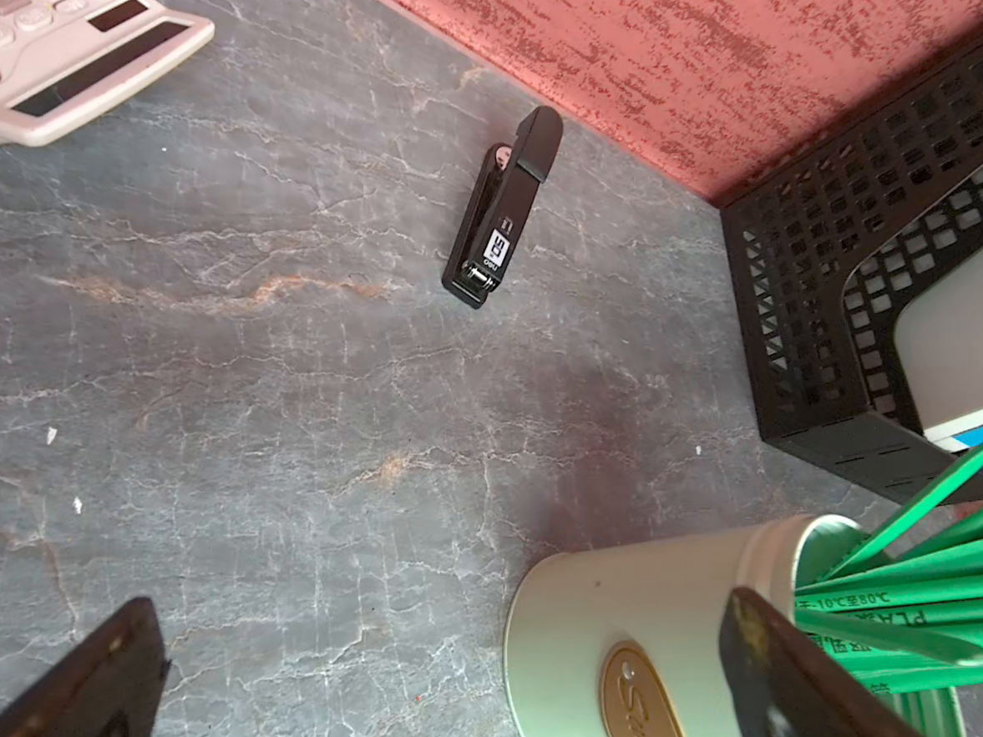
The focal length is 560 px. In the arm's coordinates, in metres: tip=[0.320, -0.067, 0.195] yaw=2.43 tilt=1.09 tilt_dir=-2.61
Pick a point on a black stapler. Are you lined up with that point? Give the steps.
Black stapler: pixel (516, 165)
Spot straight below the gripper: (206, 643)
Offset right in the image: about 0.140 m
Offset up in the image: about 0.267 m
Image right, in the arm's axes = (cos(yaw), sin(yaw)) = (cos(2.43), sin(2.43)) = (-0.757, 0.653)
Image up, in the arm's axes = (-sin(yaw), cos(yaw)) = (-0.653, -0.757)
Move = offset right * image right + offset up * image up = 0.140 * (-0.757, 0.653) + 0.267 * (-0.653, -0.757) = (-0.280, -0.111) m
New position = tip + move = (0.320, -0.067) + (-0.280, -0.111) = (0.040, -0.178) m
Distance to move = sqrt((-0.280)^2 + (-0.111)^2) = 0.301 m
Lined up (within 0.02 m)? 0.301 >= 0.02, so no
